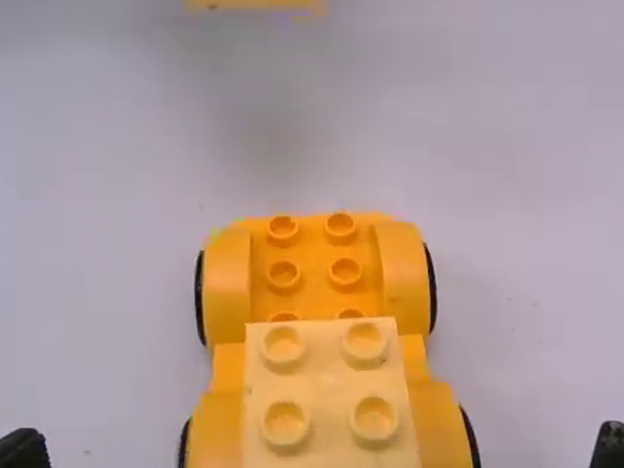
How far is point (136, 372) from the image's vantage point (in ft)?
0.503

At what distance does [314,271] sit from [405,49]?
152mm

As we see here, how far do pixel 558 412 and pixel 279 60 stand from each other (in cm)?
18.4

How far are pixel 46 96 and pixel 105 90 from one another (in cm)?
2.5

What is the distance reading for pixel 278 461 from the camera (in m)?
0.098

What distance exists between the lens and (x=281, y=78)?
24.5 centimetres

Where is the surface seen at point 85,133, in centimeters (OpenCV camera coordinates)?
(-8.9, -3.9, 22.2)

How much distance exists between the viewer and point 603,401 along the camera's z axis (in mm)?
146

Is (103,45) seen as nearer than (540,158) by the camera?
No

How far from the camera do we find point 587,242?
0.596 feet

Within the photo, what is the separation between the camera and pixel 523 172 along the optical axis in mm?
204

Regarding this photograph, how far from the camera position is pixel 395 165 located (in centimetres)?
20.7

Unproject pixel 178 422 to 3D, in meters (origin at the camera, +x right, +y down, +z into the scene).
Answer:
(-0.035, 0.049, 0.144)

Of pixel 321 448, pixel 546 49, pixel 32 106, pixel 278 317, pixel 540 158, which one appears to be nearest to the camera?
pixel 321 448

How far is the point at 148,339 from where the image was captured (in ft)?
0.525

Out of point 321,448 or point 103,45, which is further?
point 103,45

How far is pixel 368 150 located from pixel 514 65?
0.089 meters

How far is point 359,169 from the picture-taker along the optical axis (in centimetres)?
20.6

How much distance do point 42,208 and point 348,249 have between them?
11.4 centimetres

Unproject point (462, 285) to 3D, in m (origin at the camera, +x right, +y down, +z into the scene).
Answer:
(0.046, 0.016, 0.171)

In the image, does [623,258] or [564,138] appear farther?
[564,138]

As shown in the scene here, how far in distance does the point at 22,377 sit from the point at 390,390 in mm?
106

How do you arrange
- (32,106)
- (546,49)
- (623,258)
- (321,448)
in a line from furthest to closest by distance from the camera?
1. (546,49)
2. (32,106)
3. (623,258)
4. (321,448)
